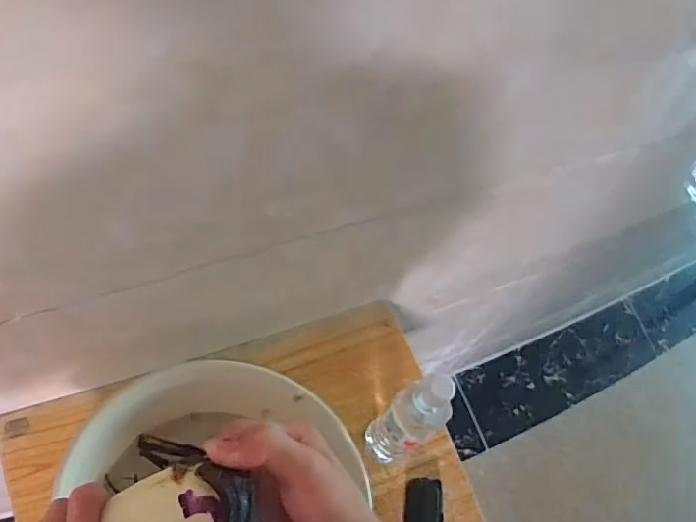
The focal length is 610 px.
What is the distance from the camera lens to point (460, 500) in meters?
0.809

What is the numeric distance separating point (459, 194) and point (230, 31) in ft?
1.468

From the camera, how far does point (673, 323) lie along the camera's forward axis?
220.1 centimetres

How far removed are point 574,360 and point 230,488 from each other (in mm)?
1886

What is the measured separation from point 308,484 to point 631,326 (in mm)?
2128

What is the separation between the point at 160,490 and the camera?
29.8 cm

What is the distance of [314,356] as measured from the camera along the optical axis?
0.861m

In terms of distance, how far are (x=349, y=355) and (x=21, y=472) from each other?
1.593 ft

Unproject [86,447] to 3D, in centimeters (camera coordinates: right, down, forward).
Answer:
(-28.7, 21.1, 60.9)

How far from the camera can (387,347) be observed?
0.897 m

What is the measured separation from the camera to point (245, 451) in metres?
0.311

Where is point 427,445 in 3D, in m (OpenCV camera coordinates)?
(0.123, 0.260, 0.844)

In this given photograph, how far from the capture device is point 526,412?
1807mm

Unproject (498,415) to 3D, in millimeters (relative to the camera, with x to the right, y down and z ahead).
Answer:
(479, 457, 1785)

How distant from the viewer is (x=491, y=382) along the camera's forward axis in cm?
184.4

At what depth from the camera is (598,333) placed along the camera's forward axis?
2.062 meters
